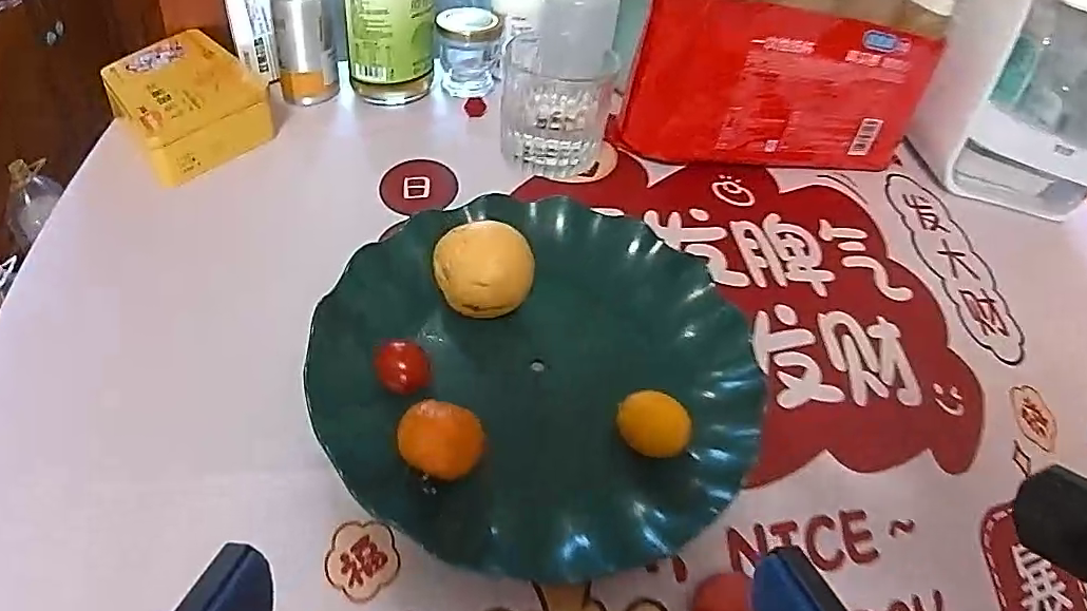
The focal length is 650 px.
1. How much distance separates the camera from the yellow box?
43.1 centimetres
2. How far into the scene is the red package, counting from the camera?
41.0 centimetres
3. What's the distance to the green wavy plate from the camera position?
37.7 centimetres
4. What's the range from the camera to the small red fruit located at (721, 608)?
25.8 centimetres
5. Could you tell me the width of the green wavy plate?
23.8 centimetres
